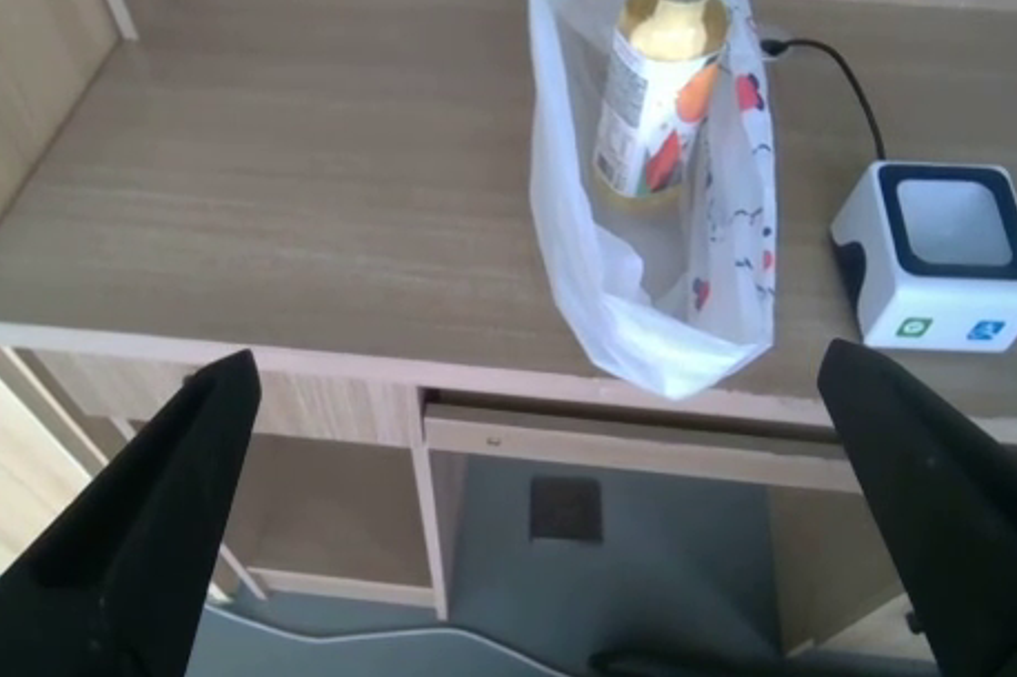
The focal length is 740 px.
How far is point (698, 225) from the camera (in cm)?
49.2
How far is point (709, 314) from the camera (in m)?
0.445
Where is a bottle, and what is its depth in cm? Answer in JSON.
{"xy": [669, 36], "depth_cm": 43.9}
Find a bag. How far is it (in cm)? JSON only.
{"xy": [658, 276], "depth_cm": 50.5}
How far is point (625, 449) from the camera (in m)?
0.577
